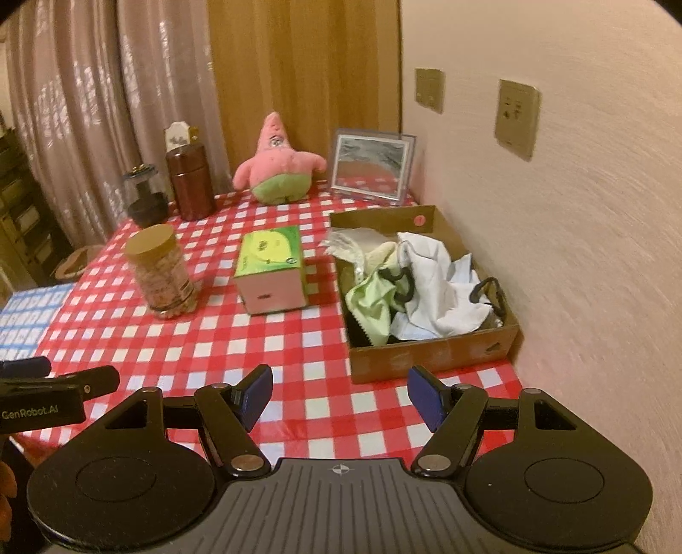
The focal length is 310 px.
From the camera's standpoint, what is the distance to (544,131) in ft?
0.845

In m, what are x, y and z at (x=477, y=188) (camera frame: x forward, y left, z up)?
(0.450, -0.220, 0.170)

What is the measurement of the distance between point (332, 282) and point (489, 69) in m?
0.426

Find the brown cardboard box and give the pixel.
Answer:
(431, 362)

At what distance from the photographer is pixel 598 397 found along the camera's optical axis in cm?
21.4

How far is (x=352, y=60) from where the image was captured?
0.678 m

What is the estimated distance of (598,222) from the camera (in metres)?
0.208

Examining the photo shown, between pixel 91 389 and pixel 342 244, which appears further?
pixel 342 244

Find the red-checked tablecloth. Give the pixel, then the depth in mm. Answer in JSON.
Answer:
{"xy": [299, 350], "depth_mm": 436}

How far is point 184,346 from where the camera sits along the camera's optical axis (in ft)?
1.489

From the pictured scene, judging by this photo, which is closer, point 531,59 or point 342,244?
point 531,59

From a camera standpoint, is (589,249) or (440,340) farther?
(440,340)

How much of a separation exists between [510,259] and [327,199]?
1.725 feet

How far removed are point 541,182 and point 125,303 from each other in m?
0.712

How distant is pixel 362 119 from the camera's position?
0.794 m

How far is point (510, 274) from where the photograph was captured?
15.14 inches

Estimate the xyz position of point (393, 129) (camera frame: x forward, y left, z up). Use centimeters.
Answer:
(81.6, -16.1, 47.9)

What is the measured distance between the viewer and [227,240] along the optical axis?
68.4cm

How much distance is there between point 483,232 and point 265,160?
21.31 inches
